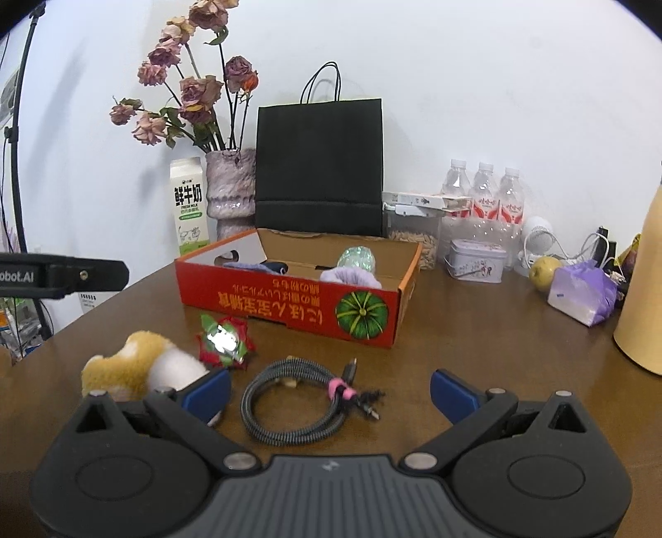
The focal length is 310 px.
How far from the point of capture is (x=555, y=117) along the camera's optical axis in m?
0.471

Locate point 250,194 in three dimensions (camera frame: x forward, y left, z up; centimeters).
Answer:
(60.2, 16.9, 21.6)

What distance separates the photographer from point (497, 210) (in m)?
0.559

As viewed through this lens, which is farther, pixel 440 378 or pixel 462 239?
pixel 462 239

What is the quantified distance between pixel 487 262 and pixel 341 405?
0.429m

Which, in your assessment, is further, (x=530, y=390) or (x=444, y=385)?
(x=530, y=390)

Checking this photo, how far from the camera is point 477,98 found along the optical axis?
0.510 meters

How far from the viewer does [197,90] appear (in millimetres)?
421

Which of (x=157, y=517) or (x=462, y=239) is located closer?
(x=157, y=517)

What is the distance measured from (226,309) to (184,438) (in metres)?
0.366

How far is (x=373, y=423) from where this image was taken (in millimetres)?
237

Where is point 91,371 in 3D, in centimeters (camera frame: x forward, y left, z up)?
(20.0, 20.8, -6.3)

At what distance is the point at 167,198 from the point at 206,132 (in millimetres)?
298

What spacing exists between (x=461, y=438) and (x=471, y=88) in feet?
2.340

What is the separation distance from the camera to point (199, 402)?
0.097 meters

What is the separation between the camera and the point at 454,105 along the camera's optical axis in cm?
53.1

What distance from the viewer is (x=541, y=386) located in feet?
0.859

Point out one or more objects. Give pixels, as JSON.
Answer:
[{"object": "black light stand", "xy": [14, 137]}]
